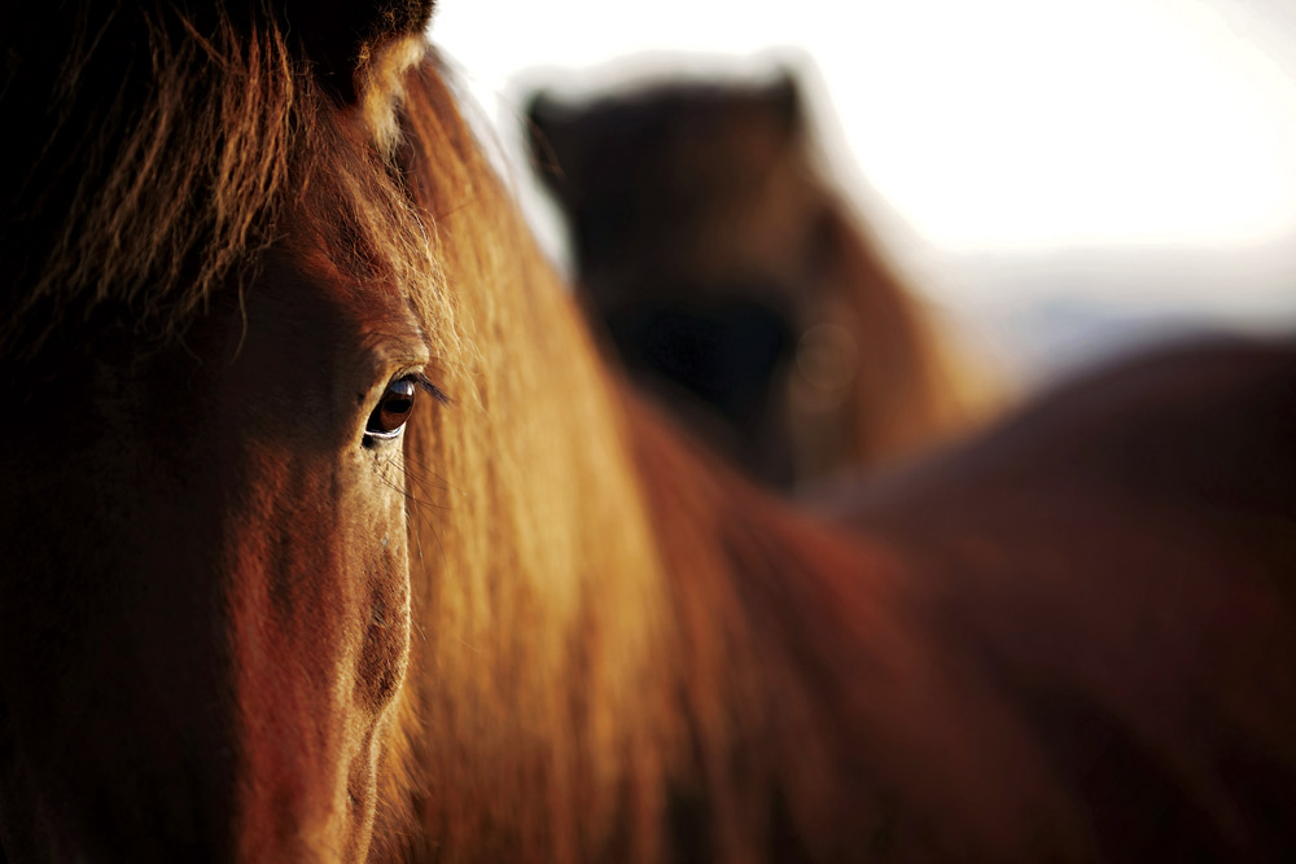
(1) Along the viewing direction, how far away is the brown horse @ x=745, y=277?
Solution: 122.3 cm
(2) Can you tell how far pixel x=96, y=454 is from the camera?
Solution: 35.7 cm
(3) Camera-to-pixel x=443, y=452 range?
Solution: 43.0 cm
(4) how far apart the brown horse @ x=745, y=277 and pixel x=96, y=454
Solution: 91.4 cm
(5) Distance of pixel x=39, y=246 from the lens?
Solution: 35.8 cm
